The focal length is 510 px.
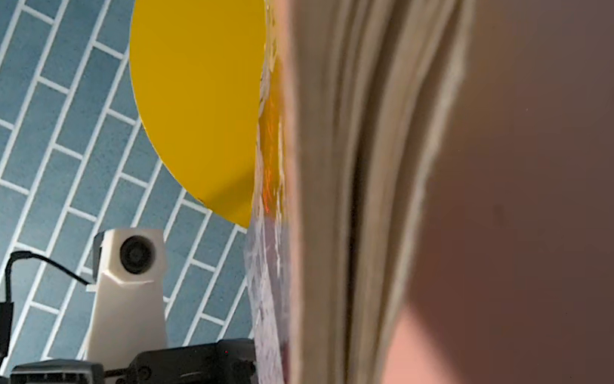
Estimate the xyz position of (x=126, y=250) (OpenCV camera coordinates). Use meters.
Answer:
(-0.094, 0.029, 0.265)

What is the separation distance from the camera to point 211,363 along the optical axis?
28.3 centimetres

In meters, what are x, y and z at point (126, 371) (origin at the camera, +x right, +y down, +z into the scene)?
(-0.089, 0.083, 0.251)

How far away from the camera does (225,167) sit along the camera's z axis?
0.31 meters

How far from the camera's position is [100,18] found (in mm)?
600

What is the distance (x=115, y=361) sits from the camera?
0.834 ft

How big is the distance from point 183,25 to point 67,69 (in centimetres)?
38.1

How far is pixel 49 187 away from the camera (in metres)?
0.62

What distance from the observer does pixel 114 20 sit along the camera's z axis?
604 mm

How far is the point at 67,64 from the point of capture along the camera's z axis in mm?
601

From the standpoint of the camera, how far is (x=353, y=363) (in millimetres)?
78

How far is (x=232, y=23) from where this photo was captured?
0.29m

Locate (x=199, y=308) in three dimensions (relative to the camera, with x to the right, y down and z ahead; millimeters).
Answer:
(-146, 148, 693)
